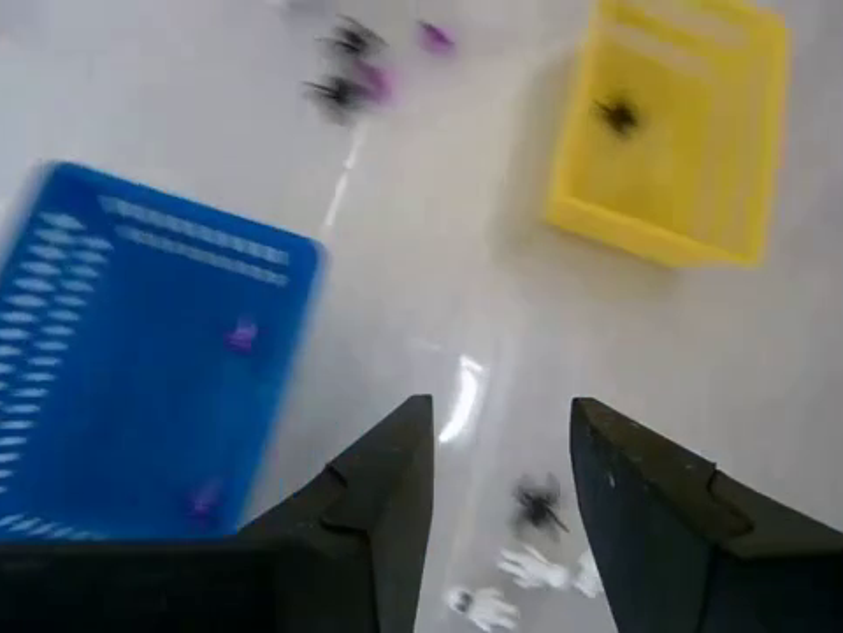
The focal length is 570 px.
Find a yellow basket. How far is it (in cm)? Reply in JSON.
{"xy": [664, 190], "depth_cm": 34.1}
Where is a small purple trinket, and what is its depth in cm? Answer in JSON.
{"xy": [438, 43], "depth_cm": 32.9}
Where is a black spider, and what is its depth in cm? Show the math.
Location: (540, 498)
Endpoints: (531, 482), (541, 531)
Span in pixels = √((541 − 531)² + (531 − 482)²) = 50 px
Real span ≈ 2.5 cm
Depth = focal length × real span ÷ span in pixels = 570 × 2.5 ÷ 50 = 28.5 cm
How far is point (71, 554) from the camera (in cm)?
3.5
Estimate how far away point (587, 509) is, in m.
0.095
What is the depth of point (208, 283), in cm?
27.5
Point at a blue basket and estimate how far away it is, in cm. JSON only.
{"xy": [102, 414], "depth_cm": 25.7}
